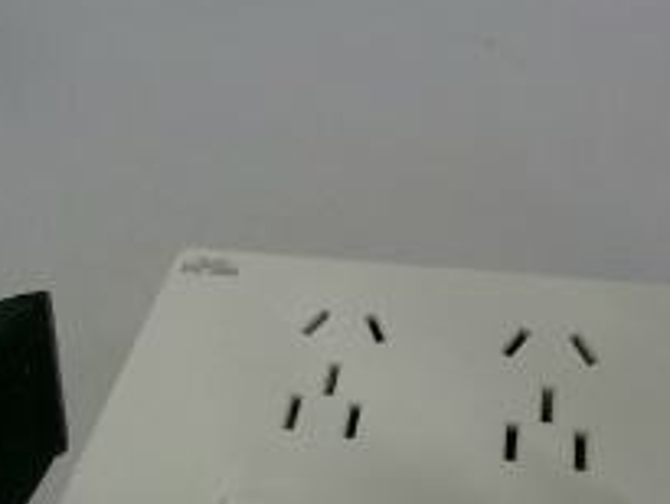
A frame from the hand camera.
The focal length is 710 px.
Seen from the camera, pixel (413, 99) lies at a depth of 9.8 inches.
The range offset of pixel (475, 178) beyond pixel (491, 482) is 3.5 inches.
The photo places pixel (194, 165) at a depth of 9.5 inches.
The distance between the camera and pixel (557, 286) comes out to 6.2 inches.
